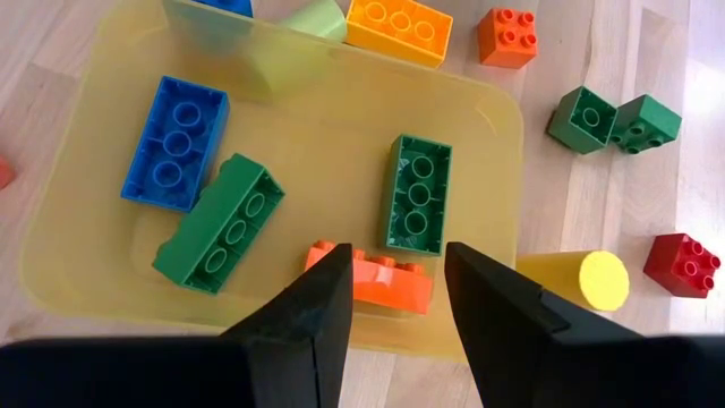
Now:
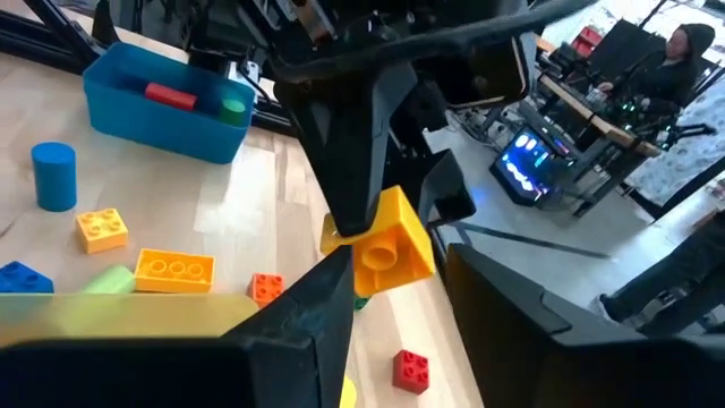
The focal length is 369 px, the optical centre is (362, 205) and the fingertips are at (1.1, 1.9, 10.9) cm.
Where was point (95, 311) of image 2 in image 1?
[299, 58]
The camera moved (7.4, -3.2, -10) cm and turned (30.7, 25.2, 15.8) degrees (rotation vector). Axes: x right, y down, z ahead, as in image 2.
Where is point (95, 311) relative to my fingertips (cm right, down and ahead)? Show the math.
Match in image 1: (299, 58)
Lens distortion: small
With the camera's turn undone = (299, 58) rotated by (-30.7, -25.2, -15.8) degrees = (95, 308)
Shift in y = 308 - 311 = -3 px, too small to triangulate
Depth by eye ~ 25.7 cm
Right of the camera ~ -18.8 cm
Down from the camera ~ 7.5 cm
From the fingertips = (right, down, depth) - fingertips = (-18.8, 7.5, 25.7) - (1.1, 1.9, 10.9) = (-19.9, 5.6, 14.8) cm
Between the fingers? no
